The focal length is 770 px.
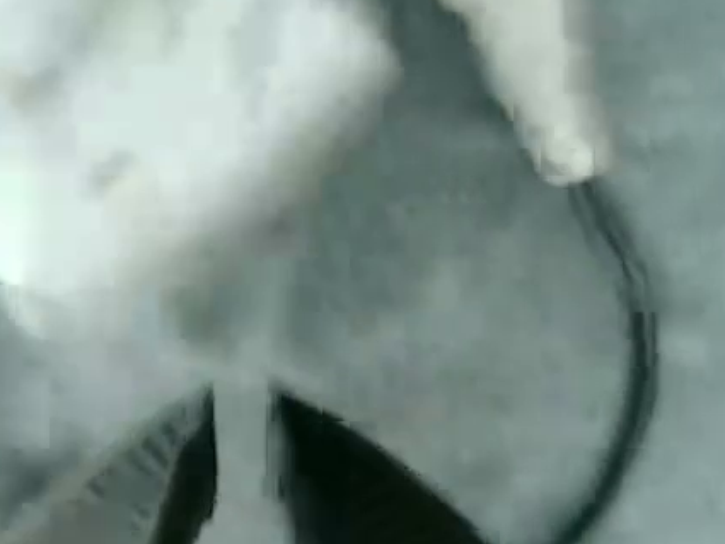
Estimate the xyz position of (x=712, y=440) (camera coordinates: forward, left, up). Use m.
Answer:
(0.128, -0.054, -0.026)

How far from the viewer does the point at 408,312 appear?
110 millimetres

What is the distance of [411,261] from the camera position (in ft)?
0.343

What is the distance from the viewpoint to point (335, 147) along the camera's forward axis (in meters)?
0.093

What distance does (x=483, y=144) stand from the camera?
0.316 ft

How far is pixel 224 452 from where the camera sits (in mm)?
125

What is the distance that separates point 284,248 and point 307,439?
0.090 ft

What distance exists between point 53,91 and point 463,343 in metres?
0.065

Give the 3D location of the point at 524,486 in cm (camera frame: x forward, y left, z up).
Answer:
(13.4, -2.7, -3.6)

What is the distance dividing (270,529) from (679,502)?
0.231ft

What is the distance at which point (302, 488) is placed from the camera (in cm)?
9.8

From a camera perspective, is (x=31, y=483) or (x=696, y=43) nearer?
(x=696, y=43)

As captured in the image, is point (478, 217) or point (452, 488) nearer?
point (478, 217)

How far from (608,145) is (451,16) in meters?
0.025

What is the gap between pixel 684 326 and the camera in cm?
11.4

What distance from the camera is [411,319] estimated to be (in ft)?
0.362

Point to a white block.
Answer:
(161,132)
